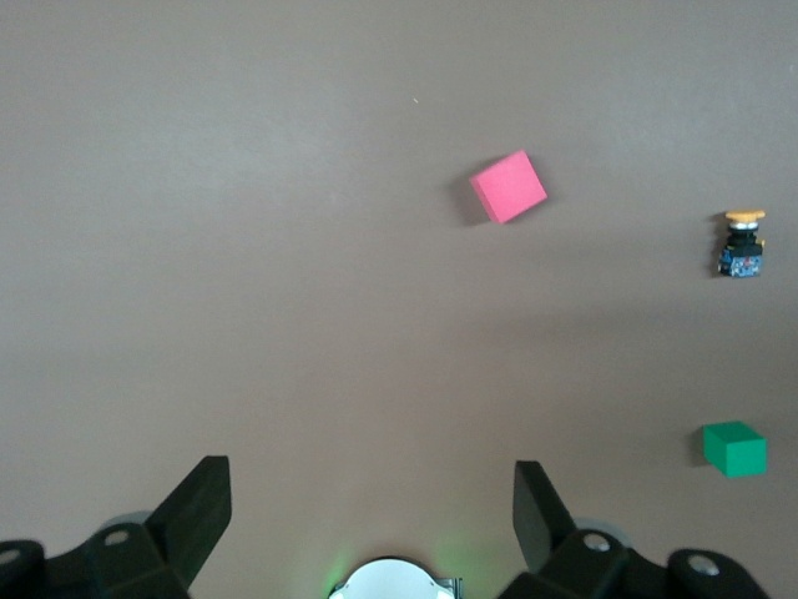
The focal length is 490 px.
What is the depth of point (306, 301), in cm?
62.9
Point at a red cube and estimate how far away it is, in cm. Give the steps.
Position in the image: (509, 187)
Edge pixels: (494, 162), (522, 213)
Size in pixels = sqrt((522 - 494)^2 + (213 - 162)^2) = 58 px
True size ≈ 6.4 cm
Distance = focal length * true size / size in pixels = 490 * 6.4 / 58 = 54.1 cm
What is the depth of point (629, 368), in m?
0.64
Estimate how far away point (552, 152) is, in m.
0.58
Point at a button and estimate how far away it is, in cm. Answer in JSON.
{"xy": [742, 243], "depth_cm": 57.4}
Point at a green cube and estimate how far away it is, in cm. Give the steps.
Position in the image: (735, 449)
Edge pixels: (733, 422), (736, 477)
Size in pixels = sqrt((736 - 733)^2 + (477 - 422)^2) = 55 px
True size ≈ 7.0 cm
Distance = focal length * true size / size in pixels = 490 * 7.0 / 55 = 62.4 cm
